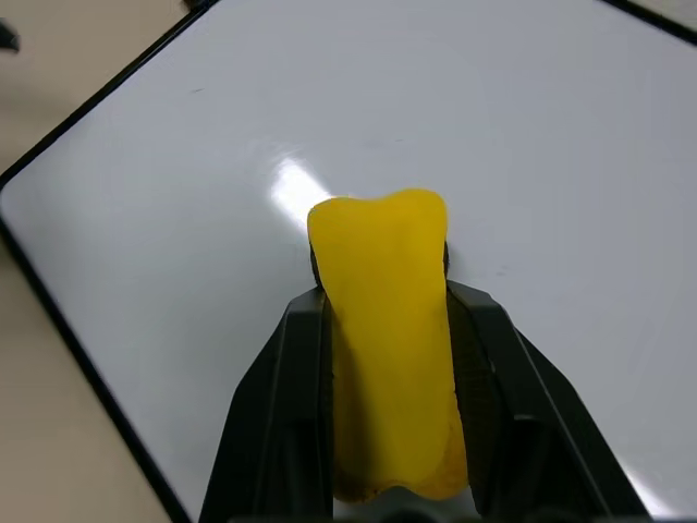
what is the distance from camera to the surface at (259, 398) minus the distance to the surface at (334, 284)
about -2.9 centimetres

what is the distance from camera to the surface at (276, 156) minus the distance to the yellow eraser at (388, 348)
about 5.3 centimetres

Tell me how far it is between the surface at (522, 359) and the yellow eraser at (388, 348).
about 2.6 centimetres

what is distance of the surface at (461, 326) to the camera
about 8.4 centimetres

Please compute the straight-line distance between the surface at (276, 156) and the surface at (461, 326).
about 8.6 centimetres

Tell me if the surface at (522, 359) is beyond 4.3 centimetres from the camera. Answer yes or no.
yes

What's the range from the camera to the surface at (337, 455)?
about 8.7 centimetres

